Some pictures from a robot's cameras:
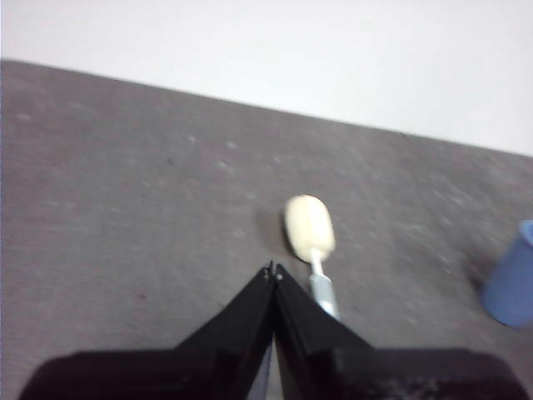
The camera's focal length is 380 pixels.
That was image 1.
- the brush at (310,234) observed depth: 42.2 centimeters
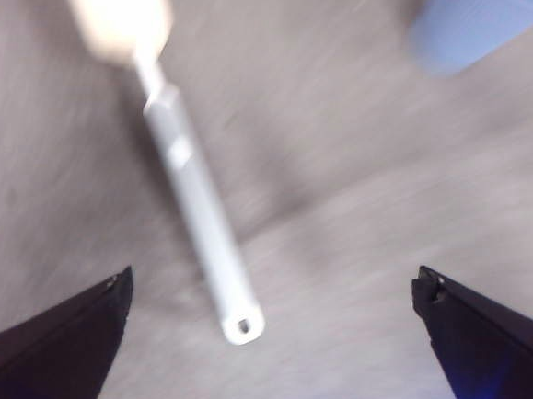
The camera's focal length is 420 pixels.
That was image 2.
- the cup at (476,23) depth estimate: 27.1 centimeters
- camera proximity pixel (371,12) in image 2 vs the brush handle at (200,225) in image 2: the brush handle at (200,225) in image 2
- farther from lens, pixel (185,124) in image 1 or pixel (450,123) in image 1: pixel (450,123) in image 1
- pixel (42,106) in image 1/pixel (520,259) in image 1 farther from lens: pixel (42,106) in image 1
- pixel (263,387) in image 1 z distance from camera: 10.9 centimeters
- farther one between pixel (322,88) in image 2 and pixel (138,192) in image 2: pixel (322,88) in image 2
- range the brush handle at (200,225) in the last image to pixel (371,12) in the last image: 23.4 centimeters
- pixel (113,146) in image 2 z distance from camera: 27.6 centimeters
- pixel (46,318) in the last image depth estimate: 8.2 centimeters
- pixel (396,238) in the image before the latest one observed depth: 53.3 centimeters
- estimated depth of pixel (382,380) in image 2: 5.4 centimeters
